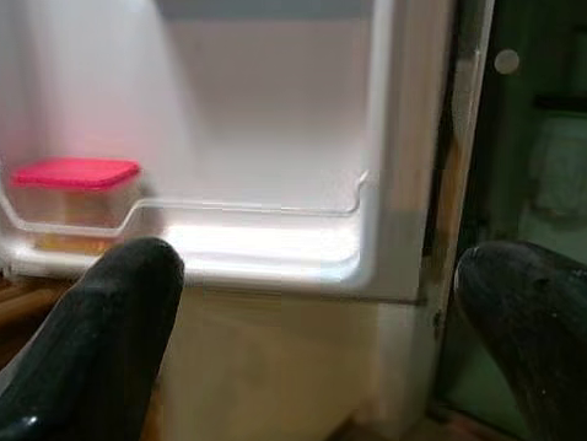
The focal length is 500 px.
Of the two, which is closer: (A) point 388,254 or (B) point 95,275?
(B) point 95,275

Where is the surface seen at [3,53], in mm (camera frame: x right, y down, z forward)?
(-249, -143, 419)

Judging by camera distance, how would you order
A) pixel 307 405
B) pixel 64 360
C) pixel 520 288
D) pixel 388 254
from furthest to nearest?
1. pixel 307 405
2. pixel 388 254
3. pixel 520 288
4. pixel 64 360

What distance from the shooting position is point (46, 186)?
0.396 m

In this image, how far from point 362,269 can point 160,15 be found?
0.258 meters

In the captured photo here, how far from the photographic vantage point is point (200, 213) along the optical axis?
428 mm

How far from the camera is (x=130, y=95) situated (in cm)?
41.9

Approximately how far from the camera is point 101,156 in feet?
1.427

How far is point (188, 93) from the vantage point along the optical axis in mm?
411

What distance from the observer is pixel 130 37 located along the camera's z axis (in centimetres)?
40.4

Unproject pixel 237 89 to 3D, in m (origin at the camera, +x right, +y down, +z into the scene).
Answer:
(-0.045, -0.106, 0.403)

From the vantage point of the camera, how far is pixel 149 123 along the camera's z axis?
0.423m

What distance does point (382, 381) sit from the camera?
97.5cm

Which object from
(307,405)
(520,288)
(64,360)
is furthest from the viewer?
(307,405)

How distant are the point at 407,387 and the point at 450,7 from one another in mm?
850

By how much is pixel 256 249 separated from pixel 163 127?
13.3 centimetres

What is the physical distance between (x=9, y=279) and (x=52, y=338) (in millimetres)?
485

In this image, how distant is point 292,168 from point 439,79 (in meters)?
0.137

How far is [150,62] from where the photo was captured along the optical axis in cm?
40.8

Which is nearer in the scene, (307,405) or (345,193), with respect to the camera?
(345,193)

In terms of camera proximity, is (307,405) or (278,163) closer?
(278,163)

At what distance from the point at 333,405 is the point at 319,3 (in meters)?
0.726

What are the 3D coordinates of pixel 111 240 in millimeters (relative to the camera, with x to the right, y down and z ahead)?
(-153, 17, 413)
